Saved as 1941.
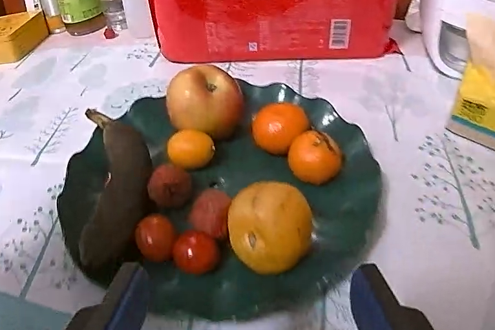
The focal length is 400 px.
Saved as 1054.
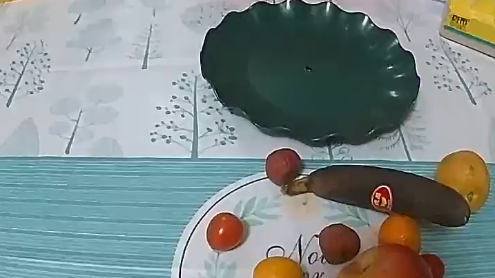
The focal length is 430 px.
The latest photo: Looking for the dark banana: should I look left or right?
Right
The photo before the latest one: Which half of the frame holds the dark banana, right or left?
Left
